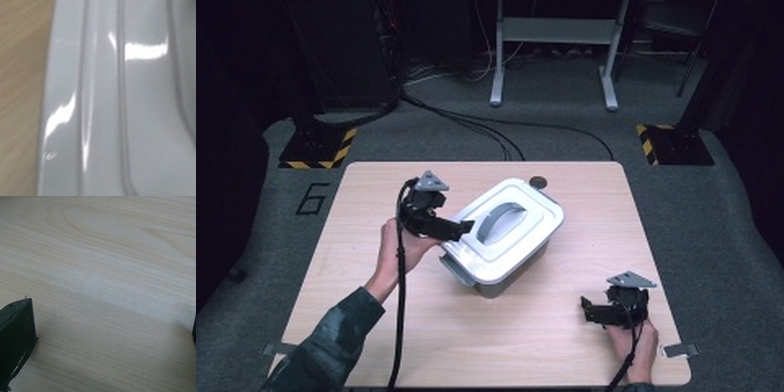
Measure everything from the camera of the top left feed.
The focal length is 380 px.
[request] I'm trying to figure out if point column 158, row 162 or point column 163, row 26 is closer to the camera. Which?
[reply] That's point column 158, row 162.
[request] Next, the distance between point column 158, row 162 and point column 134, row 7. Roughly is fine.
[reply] Looks like 3 inches.
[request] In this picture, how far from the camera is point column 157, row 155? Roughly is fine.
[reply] 6 inches from the camera.
